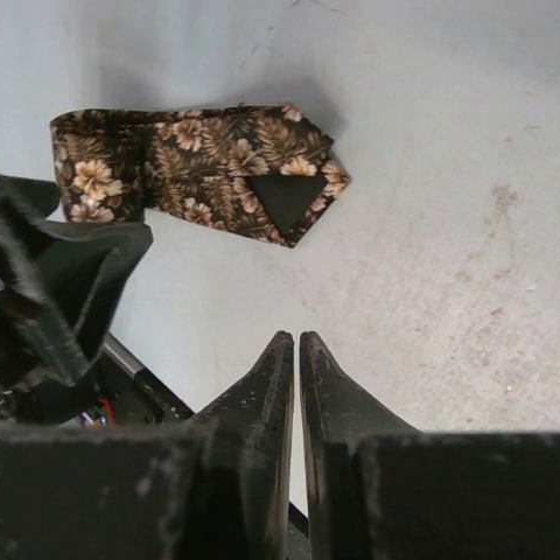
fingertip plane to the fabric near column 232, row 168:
14.8 cm
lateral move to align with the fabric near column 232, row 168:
3.6 cm to the left
